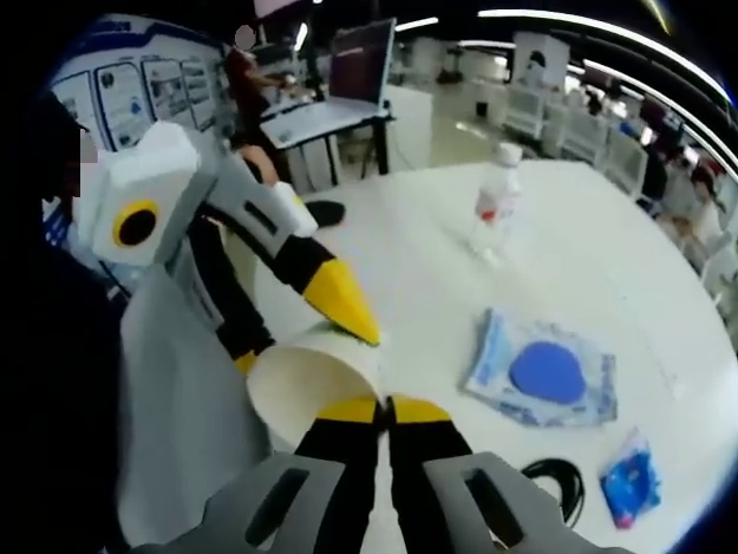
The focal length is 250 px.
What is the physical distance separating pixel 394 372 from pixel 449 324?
92 millimetres

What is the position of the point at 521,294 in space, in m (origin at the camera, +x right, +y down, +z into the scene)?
(0.217, 0.024, 0.309)

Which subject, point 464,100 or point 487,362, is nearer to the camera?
point 487,362

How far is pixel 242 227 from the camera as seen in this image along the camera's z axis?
0.381ft

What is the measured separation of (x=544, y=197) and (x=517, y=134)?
2.763 meters

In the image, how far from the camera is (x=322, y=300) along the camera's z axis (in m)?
0.115

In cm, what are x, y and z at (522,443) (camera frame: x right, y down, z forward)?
(16.2, 17.7, 18.5)

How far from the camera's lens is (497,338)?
25.3cm

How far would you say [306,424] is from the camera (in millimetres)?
103

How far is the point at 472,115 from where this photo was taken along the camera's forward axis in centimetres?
369.1

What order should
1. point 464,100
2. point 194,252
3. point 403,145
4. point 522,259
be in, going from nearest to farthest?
point 194,252 → point 522,259 → point 403,145 → point 464,100

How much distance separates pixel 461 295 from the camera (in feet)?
1.053

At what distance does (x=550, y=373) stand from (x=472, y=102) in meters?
5.328

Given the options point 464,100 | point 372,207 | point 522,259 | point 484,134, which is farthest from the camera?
point 464,100

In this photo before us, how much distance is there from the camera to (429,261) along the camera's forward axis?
1.205ft

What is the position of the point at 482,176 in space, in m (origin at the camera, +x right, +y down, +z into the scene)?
(0.278, -0.252, 0.540)

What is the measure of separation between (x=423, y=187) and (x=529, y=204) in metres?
0.245

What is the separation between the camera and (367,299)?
0.333m

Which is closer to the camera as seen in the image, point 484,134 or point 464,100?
point 484,134

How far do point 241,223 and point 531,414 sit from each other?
311 mm

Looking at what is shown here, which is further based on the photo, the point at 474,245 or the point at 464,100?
the point at 464,100

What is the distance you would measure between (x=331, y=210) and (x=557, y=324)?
0.419 m

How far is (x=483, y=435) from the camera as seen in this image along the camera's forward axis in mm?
202
